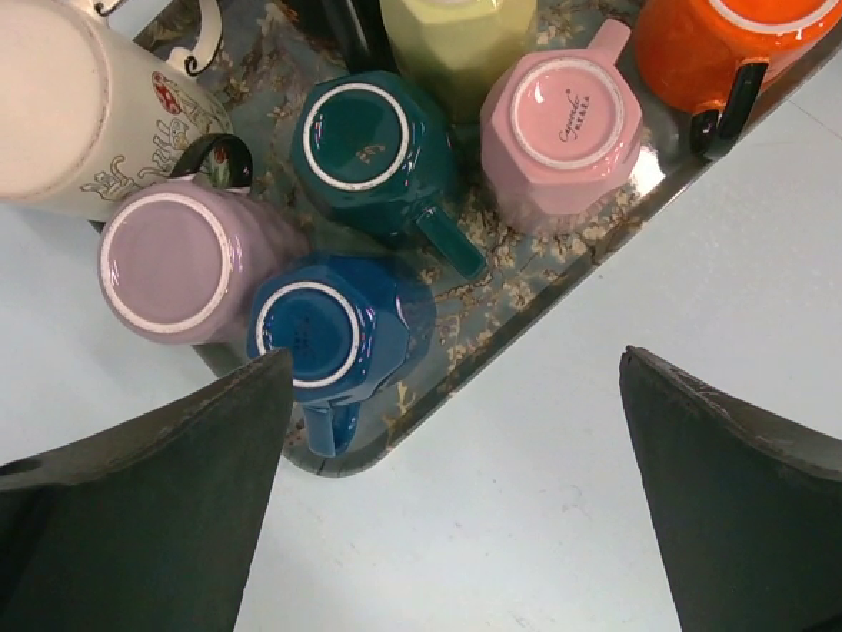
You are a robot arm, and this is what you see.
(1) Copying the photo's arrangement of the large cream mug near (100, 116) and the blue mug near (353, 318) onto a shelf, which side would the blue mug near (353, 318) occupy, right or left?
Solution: right
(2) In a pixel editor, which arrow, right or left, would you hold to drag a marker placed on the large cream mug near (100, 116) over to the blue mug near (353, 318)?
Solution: right
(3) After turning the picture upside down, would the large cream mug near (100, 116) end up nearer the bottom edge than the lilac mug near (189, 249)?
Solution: yes
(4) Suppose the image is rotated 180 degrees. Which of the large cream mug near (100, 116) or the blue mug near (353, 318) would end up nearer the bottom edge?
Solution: the large cream mug
